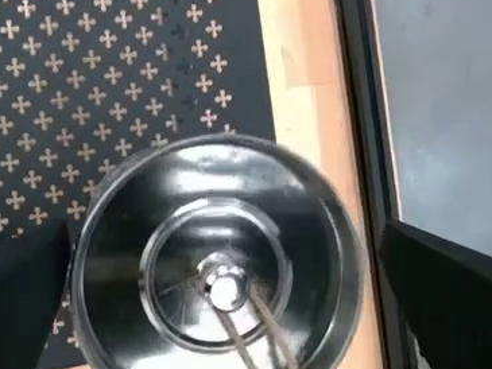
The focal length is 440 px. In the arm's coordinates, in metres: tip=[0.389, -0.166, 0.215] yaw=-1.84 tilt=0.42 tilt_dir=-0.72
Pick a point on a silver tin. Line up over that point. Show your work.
Silver tin: at (217, 268)
Where the gripper would land: (232, 243)
Gap right in the image ≈ -0.005 m
Gap up in the image ≈ -0.005 m
Image right, in the arm's axes = (cos(yaw), sin(yaw)) = (cos(-1.84), sin(-1.84)) = (-0.266, -0.964)
Image up, in the arm's axes = (-sin(yaw), cos(yaw)) = (0.964, -0.266)
Move = gap right × image right + gap up × image up = -0.005 × (-0.266, -0.964) + (-0.005) × (0.964, -0.266) = (-0.003, 0.006) m
Target = tip + move = (0.389, -0.166) + (-0.003, 0.006) = (0.386, -0.160) m
Length of the move = √((-0.003)² + 0.006²) = 0.007 m
Lined up to begin with (within 0.02 m)? 0.007 < 0.02, so yes
